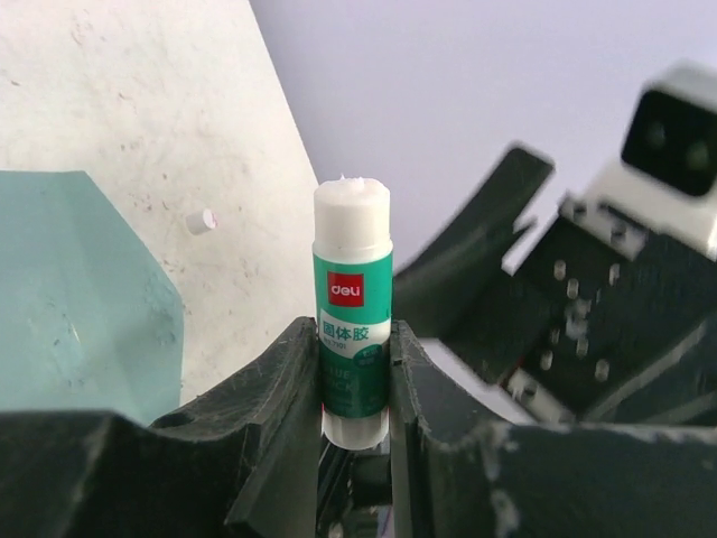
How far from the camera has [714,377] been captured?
155mm

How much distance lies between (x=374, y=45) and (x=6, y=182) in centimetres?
53.9

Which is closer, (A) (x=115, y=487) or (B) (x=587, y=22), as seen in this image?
(A) (x=115, y=487)

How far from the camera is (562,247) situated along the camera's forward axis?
220mm

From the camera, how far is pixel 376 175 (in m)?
0.772

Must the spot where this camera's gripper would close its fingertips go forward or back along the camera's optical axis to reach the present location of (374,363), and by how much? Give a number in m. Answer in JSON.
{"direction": "back", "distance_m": 0.026}

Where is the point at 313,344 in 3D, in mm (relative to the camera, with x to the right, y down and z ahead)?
(-11, 19, 122)

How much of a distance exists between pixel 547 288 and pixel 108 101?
1.230 feet

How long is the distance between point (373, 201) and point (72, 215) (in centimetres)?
31.7

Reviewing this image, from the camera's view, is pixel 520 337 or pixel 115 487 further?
pixel 520 337

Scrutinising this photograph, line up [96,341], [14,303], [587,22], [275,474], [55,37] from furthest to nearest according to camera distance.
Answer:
1. [587,22]
2. [55,37]
3. [96,341]
4. [14,303]
5. [275,474]

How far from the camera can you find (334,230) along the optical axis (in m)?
0.108

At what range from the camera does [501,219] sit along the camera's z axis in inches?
8.12

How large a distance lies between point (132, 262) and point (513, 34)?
0.571m

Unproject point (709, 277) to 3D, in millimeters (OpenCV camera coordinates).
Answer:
(133, 3, 179)

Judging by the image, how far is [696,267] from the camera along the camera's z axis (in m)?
0.182

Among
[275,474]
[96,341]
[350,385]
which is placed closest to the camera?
[275,474]

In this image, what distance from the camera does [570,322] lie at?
0.208 meters

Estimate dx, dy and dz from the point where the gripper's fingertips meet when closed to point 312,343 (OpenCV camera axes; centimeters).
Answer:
(-1.0, 0.0, -2.7)

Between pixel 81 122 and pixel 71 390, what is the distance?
7.90 inches

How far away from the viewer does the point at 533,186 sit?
21.2 centimetres

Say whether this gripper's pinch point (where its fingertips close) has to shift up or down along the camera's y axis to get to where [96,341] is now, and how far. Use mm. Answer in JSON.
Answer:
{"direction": "down", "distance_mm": 32}

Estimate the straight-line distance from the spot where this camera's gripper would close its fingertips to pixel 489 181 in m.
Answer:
0.110

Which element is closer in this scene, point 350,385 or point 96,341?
point 350,385

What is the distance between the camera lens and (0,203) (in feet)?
0.999

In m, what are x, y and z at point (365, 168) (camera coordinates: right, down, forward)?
(0.012, -0.159, 0.772)

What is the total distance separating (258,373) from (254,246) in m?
0.464
